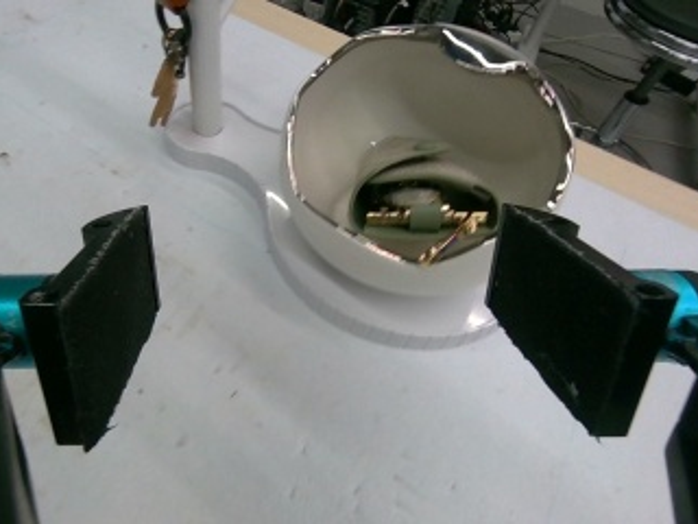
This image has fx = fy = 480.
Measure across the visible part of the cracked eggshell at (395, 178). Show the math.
Real span: about 12.6 cm
Endpoints: (319, 255), (519, 55)
Apparent span = sqrt((519 - 319)^2 + (255 - 55)^2) = 283 px
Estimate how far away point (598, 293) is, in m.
0.075
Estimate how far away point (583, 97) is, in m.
1.512
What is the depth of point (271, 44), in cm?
41.1
